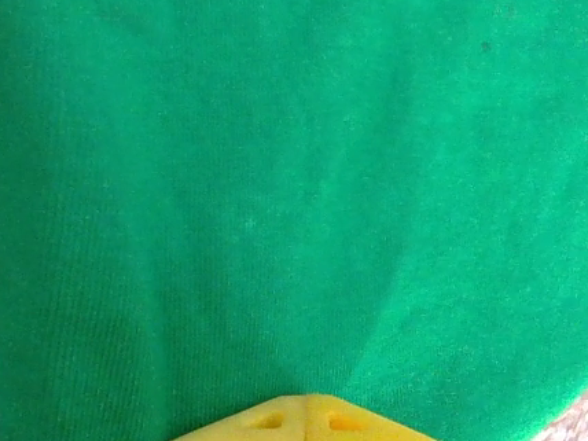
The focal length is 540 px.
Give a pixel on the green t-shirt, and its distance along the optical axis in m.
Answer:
(304,143), 0.104 m

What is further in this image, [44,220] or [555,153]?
[555,153]

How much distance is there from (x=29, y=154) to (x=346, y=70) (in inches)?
2.54

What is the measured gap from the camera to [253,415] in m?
0.081

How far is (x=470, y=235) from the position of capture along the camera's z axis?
0.134m

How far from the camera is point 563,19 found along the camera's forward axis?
0.167 meters

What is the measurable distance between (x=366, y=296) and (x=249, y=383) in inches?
1.23

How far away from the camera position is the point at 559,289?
0.159m

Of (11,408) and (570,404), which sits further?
(570,404)

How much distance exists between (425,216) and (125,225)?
0.070 metres

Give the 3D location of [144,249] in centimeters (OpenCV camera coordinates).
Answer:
(-2.3, 0.4, 8.3)

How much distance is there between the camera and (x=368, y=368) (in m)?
0.110

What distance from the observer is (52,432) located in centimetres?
7.1

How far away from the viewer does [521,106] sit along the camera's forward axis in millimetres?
150

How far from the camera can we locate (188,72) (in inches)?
3.59

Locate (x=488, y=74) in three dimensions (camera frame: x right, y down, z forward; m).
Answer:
(0.051, -0.038, 0.141)

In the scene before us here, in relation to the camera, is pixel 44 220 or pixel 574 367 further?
pixel 574 367

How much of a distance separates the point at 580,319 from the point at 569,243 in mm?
24
